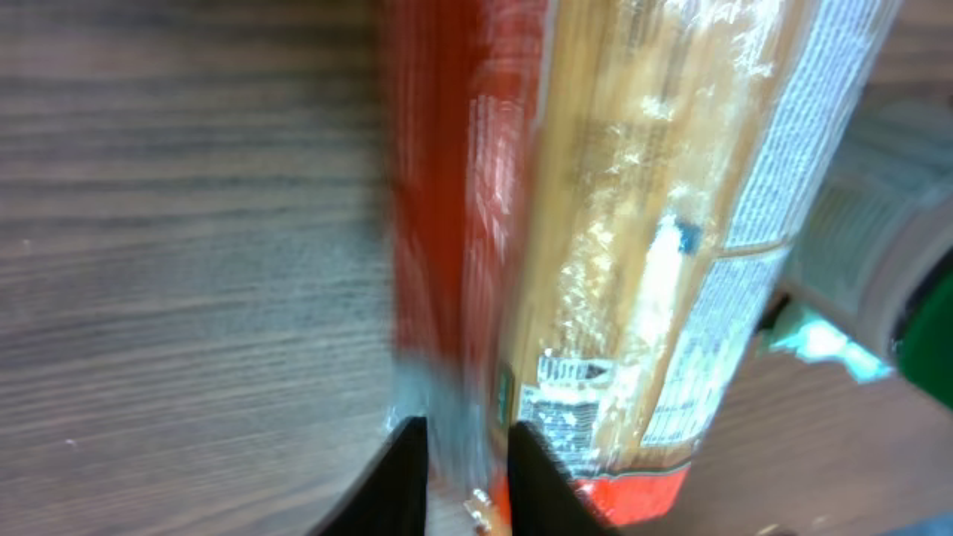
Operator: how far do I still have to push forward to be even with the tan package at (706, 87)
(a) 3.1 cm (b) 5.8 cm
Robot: a
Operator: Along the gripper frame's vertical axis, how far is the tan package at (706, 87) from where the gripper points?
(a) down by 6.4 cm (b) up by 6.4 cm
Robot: b
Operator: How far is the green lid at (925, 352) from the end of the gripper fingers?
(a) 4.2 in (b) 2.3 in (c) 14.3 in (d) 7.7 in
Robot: a
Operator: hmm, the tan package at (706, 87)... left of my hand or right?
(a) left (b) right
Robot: b
